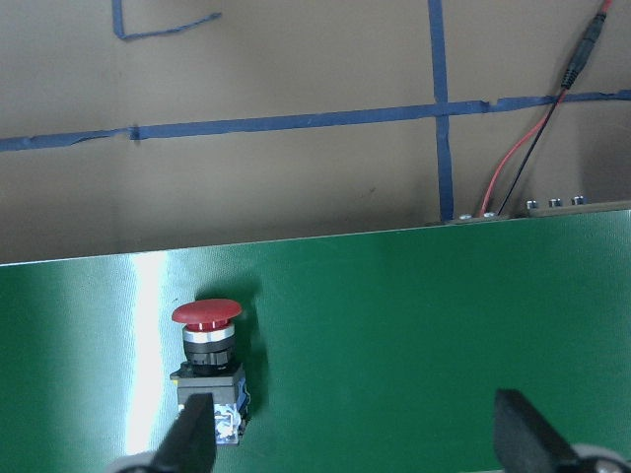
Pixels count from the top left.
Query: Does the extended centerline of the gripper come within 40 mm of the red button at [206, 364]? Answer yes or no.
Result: No.
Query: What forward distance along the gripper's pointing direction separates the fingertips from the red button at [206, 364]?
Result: Approximately 104 mm.
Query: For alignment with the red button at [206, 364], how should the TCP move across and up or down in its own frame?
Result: Left 77 mm and down 28 mm.
